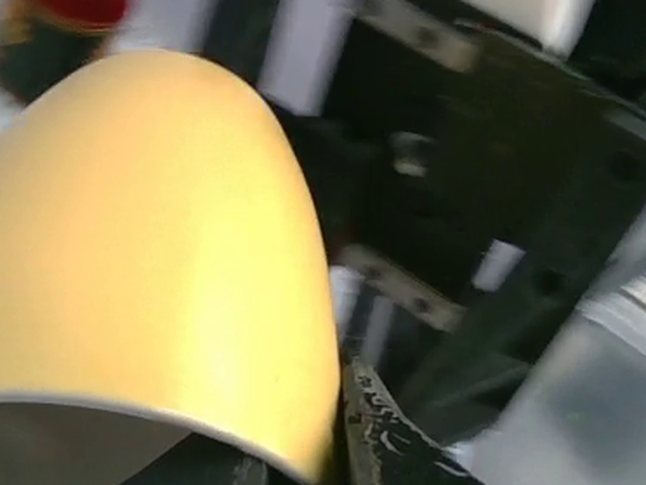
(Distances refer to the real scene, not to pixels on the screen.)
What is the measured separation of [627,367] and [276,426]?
948mm

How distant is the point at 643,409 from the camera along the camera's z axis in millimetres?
914

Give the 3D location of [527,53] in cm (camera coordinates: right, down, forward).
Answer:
(5.2, -4.8, 19.3)

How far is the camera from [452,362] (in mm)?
194

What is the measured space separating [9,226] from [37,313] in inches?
0.76

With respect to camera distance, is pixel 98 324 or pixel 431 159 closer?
pixel 98 324

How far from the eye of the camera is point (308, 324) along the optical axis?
4.81 inches

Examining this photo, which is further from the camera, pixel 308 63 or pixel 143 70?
pixel 308 63

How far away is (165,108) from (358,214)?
0.11 meters

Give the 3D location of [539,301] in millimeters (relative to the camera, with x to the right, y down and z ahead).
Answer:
(57, 16, 197)

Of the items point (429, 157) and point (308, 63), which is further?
point (308, 63)

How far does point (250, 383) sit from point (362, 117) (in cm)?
14.3

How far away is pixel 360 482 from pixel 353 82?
0.17 m

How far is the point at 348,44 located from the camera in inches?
8.93

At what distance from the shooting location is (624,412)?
888 millimetres

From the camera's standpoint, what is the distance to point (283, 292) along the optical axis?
0.397 feet

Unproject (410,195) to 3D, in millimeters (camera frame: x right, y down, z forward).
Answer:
(27, -14, 229)

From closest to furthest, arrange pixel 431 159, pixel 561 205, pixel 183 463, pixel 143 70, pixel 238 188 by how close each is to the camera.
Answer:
pixel 183 463, pixel 238 188, pixel 143 70, pixel 561 205, pixel 431 159

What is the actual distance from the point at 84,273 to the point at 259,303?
1.04 inches

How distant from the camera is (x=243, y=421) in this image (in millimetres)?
97

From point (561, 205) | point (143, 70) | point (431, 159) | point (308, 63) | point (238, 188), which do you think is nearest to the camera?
point (238, 188)

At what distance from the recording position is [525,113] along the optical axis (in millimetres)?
198

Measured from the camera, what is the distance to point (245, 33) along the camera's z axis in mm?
214
